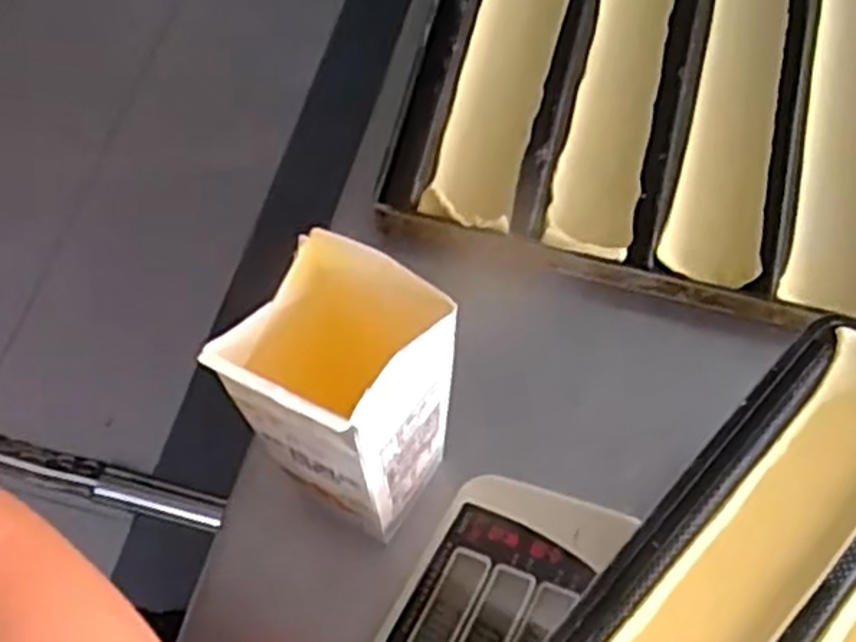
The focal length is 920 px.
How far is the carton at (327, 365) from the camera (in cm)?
46.9
